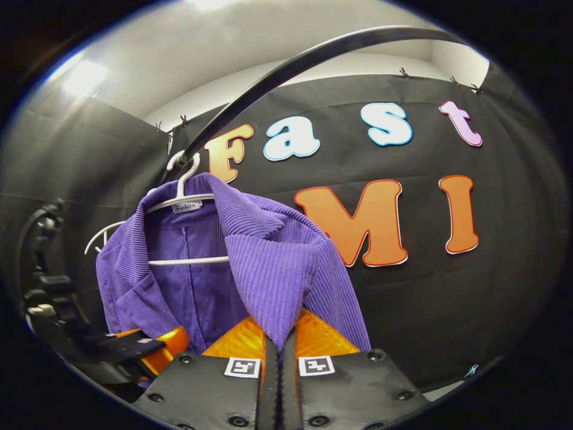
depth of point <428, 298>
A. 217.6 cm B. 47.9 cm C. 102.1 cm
B.
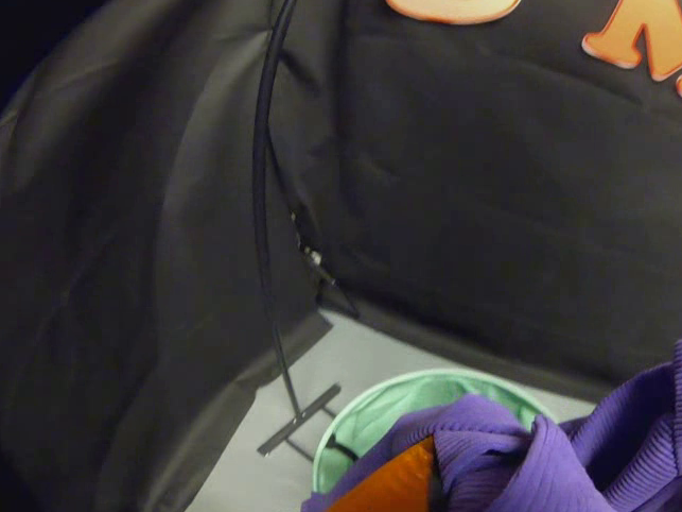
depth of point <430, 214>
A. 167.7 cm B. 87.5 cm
B.
